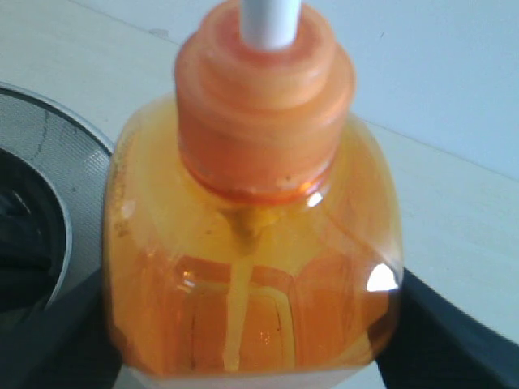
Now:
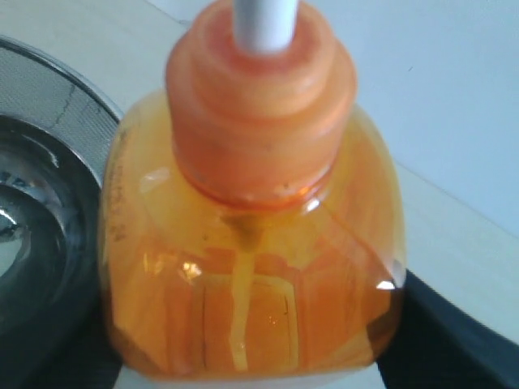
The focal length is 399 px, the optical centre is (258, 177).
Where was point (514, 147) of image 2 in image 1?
[499, 106]
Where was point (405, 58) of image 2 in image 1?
[374, 39]
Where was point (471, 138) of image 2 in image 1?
[455, 105]
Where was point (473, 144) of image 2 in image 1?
[458, 110]
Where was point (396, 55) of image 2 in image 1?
[364, 37]
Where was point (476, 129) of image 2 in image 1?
[457, 95]
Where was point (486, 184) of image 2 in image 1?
[479, 147]
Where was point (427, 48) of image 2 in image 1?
[392, 25]
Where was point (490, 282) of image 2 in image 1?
[498, 243]
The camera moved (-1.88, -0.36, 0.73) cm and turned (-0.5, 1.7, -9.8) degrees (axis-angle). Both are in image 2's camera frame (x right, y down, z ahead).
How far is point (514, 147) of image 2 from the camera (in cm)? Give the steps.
Match in image 1: (499, 106)
Lens distortion: small
Corrected for the turn = (499, 106) rotated by (0.5, -1.7, 9.8) degrees = (492, 144)
Disparity in x = 492 - 514 = -22 px
Pixels from centre = 492 - 258 = 234 px
Depth = (focal length * move right - pixels from centre * move ahead) / disparity = (399 * (-1.88) - 234 * 0.73) / (-22) = (-750.12 - 170.82) / (-22) = -920.94 / (-22) = 41.9 cm
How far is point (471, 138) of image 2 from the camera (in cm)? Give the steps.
Match in image 1: (455, 105)
Lens distortion: small
Corrected for the turn = (455, 105) rotated by (0.5, -1.7, 9.8) degrees = (450, 136)
Disparity in x = 450 - 471 = -21 px
Pixels from centre = 450 - 258 = 192 px
Depth = (focal length * move right - pixels from centre * move ahead) / disparity = (399 * (-1.88) - 192 * 0.73) / (-21) = (-750.12 - 140.16) / (-21) = -890.28 / (-21) = 42.4 cm
